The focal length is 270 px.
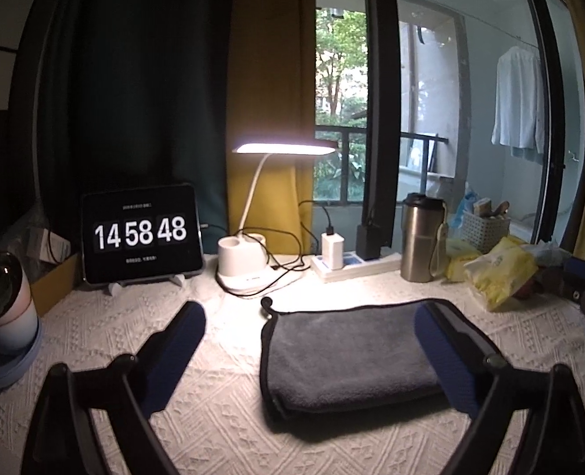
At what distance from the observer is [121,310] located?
0.37 m

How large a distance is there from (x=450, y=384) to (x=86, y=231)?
0.57 m

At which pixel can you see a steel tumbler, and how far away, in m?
[422, 244], 0.454 m

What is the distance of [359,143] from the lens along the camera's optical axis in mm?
2100

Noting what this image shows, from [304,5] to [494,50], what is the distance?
2513mm

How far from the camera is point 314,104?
1.516ft

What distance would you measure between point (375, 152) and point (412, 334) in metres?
0.48

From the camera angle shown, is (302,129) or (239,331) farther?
(302,129)

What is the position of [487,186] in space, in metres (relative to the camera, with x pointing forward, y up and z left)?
(2.012, 0.470, -1.824)

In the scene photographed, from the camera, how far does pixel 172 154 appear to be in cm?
49.3

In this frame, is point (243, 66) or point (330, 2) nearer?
point (243, 66)

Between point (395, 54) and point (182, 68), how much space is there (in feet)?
1.69

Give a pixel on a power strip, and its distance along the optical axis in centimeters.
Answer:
(354, 261), 52.6 centimeters

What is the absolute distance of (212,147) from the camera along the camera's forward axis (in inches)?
19.33

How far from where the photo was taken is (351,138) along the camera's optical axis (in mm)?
2073

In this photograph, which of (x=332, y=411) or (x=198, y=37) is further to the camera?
(x=198, y=37)

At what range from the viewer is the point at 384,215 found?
0.68 metres

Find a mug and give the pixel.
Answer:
[2,299]

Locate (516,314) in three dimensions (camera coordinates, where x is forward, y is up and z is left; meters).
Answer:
(0.331, -0.138, -0.386)

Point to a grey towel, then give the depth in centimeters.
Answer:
(349,351), 30.8 centimeters

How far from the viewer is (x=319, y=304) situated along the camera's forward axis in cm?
42.6

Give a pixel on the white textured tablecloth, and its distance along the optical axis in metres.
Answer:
(230,444), 0.191 metres

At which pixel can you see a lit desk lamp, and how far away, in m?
(244, 264), 0.489 m
